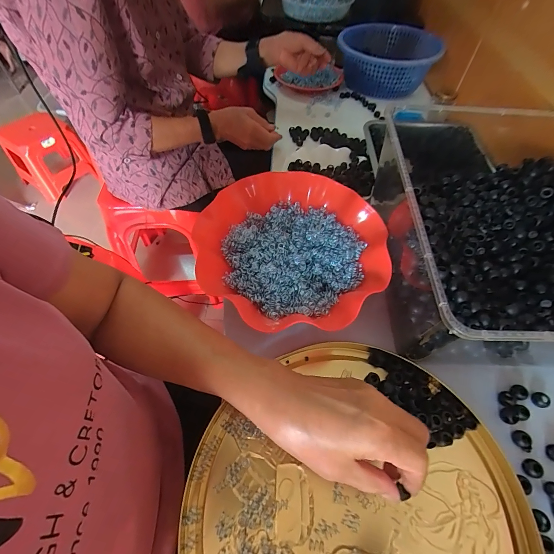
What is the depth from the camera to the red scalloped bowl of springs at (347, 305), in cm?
37.1
